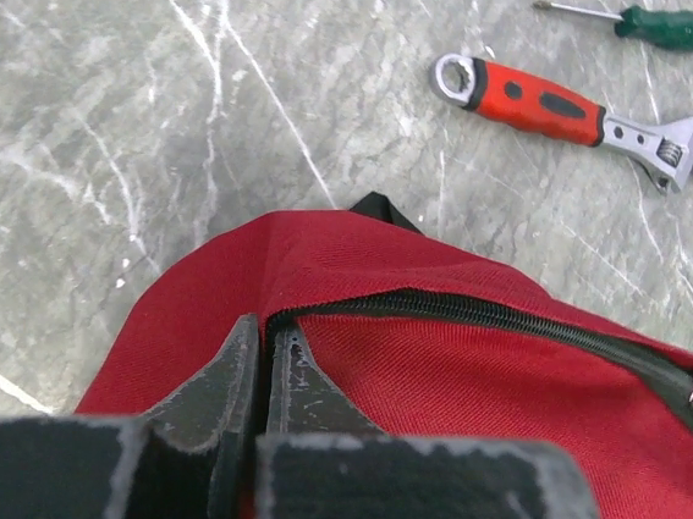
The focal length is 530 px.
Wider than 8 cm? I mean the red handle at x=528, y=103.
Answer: nope
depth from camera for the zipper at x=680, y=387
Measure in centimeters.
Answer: I'd say 19.8 cm.
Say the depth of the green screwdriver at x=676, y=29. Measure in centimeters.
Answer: 38.3 cm from the camera.
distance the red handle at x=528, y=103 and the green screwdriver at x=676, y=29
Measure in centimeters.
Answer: Straight line: 15.3 cm.
